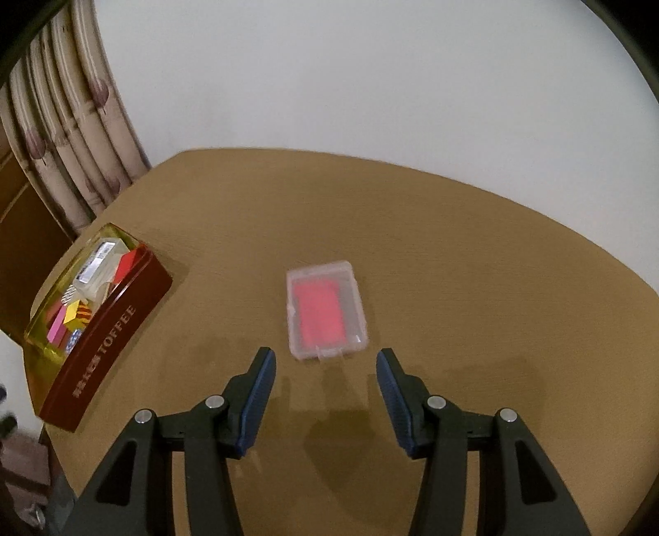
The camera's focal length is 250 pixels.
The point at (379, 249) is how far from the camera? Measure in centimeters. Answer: Roughly 25.7 centimeters.
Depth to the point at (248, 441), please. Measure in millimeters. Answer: 70 millimeters from the camera.
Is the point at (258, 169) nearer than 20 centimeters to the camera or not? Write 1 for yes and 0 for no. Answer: 0
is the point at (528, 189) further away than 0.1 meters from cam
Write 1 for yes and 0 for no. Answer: 1
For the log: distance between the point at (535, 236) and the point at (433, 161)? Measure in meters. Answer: That's roughly 0.176 meters.
